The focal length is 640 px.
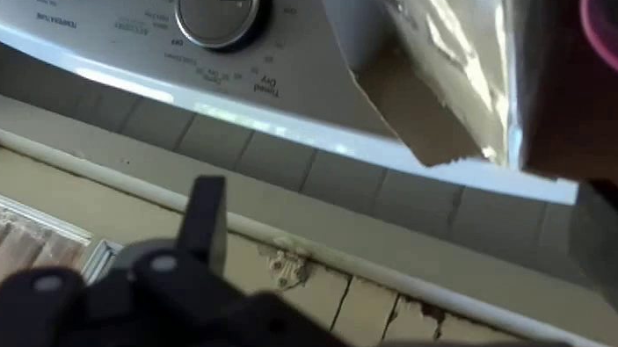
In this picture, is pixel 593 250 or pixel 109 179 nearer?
pixel 593 250

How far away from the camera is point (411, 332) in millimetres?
635

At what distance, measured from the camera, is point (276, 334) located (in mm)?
90

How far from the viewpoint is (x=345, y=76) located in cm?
43.8

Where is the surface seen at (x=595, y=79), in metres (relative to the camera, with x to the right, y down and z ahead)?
(0.126, -0.042, 0.289)

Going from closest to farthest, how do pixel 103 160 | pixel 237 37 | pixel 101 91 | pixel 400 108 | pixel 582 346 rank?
1. pixel 400 108
2. pixel 237 37
3. pixel 582 346
4. pixel 103 160
5. pixel 101 91

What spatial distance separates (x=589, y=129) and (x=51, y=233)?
66.1 cm

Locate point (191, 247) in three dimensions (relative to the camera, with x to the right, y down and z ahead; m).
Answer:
(-0.023, 0.014, 0.125)

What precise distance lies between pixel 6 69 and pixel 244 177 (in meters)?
0.377

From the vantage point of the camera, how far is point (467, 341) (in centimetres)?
62.5

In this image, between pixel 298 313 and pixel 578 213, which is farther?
pixel 578 213

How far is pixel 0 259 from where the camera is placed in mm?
769

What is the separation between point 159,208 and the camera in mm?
744

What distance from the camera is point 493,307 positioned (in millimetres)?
598

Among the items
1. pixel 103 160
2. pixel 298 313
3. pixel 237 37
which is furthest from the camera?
pixel 103 160

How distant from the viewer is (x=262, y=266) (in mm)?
689

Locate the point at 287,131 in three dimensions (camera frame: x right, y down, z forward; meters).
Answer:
(-0.017, -0.032, 0.479)

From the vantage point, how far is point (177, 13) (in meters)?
0.456

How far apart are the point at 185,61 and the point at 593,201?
0.372 meters

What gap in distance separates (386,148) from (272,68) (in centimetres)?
9.9

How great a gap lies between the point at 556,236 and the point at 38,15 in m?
0.534

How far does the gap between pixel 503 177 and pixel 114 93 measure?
0.544 meters

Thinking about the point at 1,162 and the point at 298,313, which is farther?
the point at 1,162
